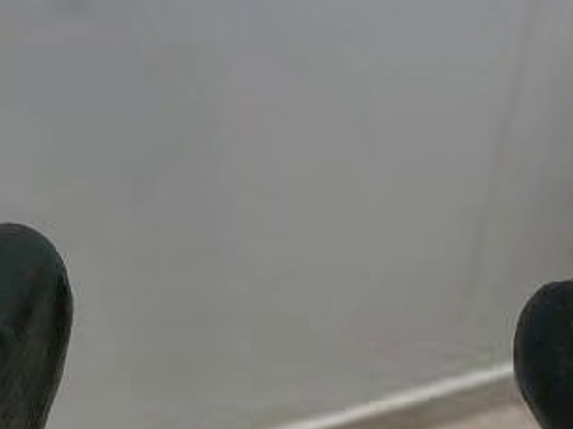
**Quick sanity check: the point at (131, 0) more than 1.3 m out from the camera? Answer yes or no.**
No

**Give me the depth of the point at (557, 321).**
Looks like 9.7 cm.

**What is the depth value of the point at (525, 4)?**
Approximately 79.7 cm.

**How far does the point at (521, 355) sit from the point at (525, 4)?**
Around 76.0 cm.

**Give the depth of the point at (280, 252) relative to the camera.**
Estimated at 81.2 cm.

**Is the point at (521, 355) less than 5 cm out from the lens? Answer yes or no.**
No

